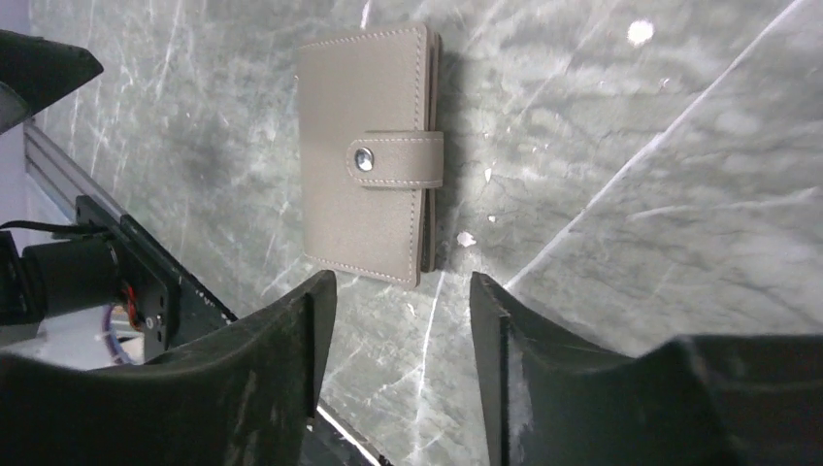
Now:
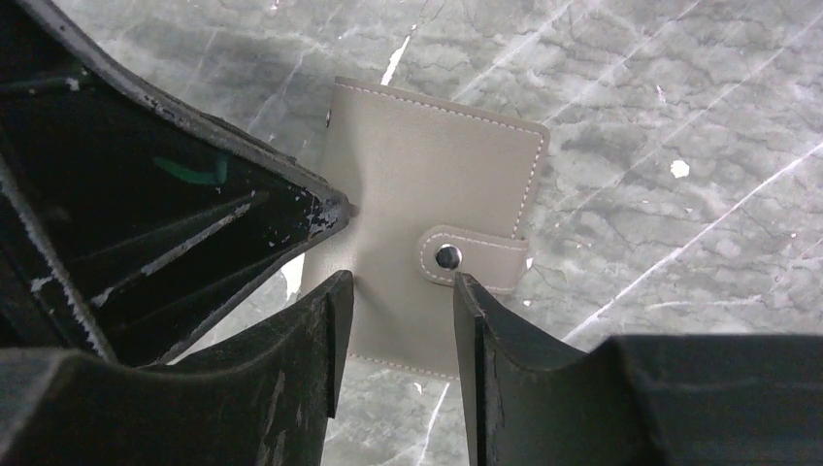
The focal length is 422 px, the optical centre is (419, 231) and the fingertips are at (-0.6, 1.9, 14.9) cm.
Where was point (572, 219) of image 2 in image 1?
[523, 120]
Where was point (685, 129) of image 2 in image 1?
out of view
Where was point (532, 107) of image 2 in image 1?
[468, 16]
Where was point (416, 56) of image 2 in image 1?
[377, 5]
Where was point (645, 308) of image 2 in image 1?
[628, 218]
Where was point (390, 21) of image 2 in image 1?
out of view
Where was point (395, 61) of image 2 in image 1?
[365, 14]
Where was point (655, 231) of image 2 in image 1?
[622, 117]
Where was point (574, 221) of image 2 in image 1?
[525, 122]
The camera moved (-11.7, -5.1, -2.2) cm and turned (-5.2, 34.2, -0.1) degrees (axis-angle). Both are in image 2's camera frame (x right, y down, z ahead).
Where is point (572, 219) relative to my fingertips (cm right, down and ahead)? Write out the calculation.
Same point in image 1: (523, 120)
Lens distortion: small
Corrected for the turn = (523, 120) rotated by (5.2, -34.2, 0.1) degrees = (262, 72)
Parallax in x = 262 - 572 = -310 px
Pixels from centre = 262 - 419 = -157 px
Depth = (focal length * move right - pixels from centre * move ahead) / parallax = (422 * (-11.7) - (-157) * (-2.2)) / (-310) = (-4937.4 - 345.4) / (-310) = -5282.8 / (-310) = 17.0 cm
Right of the camera = (x - centre x) * depth / focal length = (572 - 419) * 17.0 / 422 = 6.2 cm
Down from the camera = (y - centre y) * depth / focal length = (219 - 231) * 17.0 / 422 = -0.5 cm
Offset = (right, down, depth) - fingertips = (6.2, -0.5, 17.0) - (-0.6, 1.9, 14.9) = (6.8, -2.4, 2.1) cm
Between the fingers? no
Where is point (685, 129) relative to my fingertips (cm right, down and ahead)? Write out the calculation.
Same point in image 1: out of view, so can't triangulate
Depth by eye: about 16.1 cm
Right of the camera: about 10.3 cm
Down from the camera: about -3.9 cm
Offset = (right, down, depth) - fingertips = (10.3, -3.9, 16.1) - (-0.6, 1.9, 14.9) = (10.9, -5.8, 1.2) cm
Between the fingers? no
